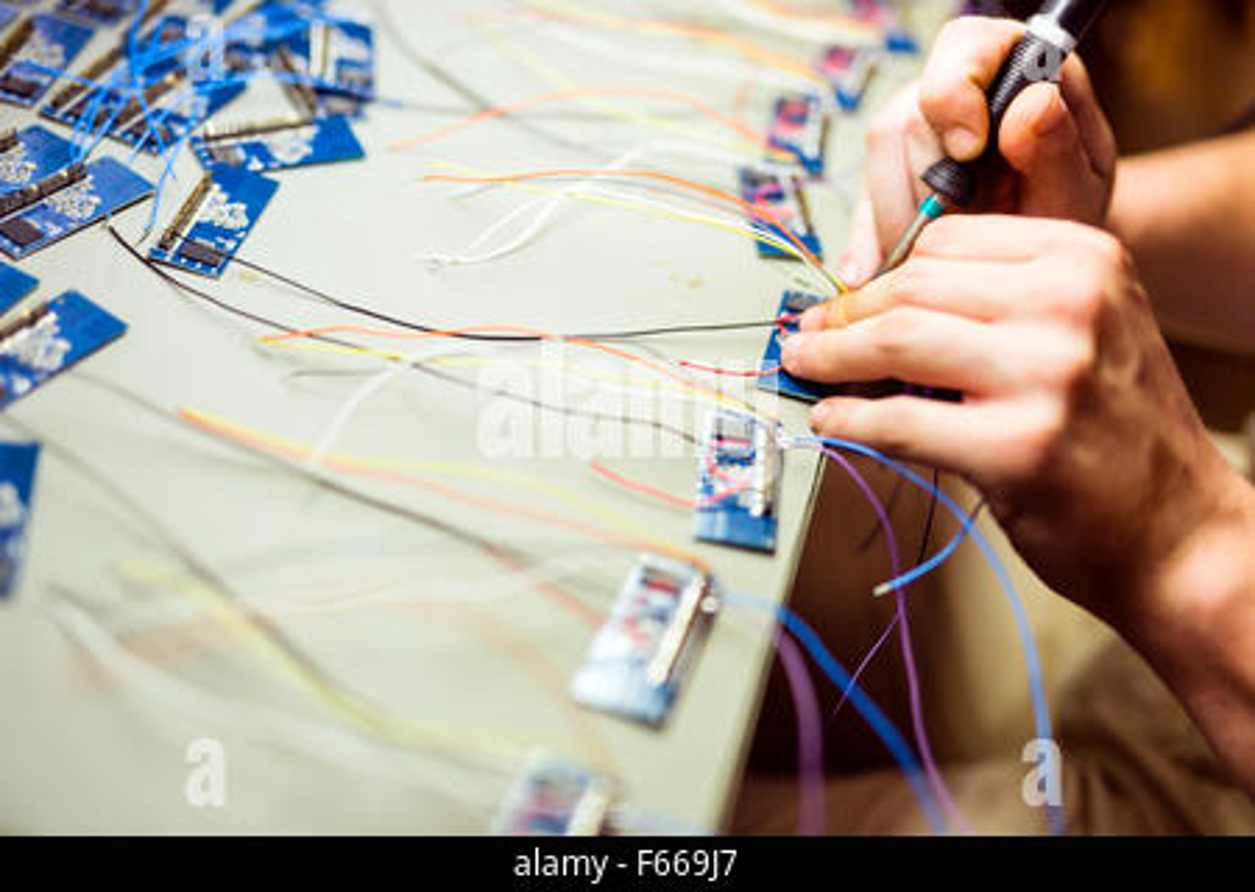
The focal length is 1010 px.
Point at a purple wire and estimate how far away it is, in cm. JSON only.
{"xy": [904, 648], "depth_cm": 28.2}
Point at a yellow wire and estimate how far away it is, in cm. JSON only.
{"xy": [469, 472], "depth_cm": 23.6}
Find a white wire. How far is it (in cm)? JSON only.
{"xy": [361, 600], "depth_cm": 21.7}
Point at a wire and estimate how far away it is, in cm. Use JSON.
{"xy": [402, 321], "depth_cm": 26.1}
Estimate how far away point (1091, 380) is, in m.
0.230
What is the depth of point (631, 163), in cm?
31.1
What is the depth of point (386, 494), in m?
0.231
